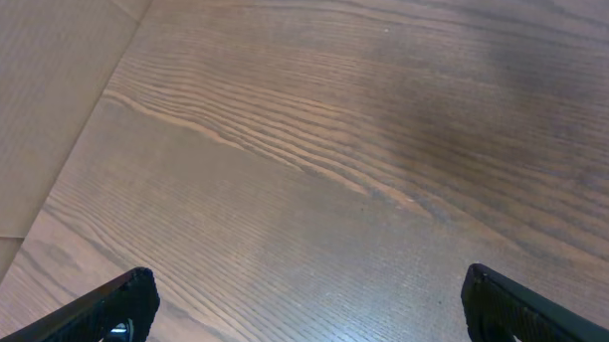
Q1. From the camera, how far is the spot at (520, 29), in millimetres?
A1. about 306 mm

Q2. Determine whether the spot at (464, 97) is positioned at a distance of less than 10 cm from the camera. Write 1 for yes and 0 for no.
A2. 0

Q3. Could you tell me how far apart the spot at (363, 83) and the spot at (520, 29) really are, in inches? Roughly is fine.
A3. about 6 in

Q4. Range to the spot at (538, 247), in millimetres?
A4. about 257 mm

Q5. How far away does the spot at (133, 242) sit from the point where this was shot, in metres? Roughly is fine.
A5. about 0.40 m

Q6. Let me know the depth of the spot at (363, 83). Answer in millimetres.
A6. about 349 mm

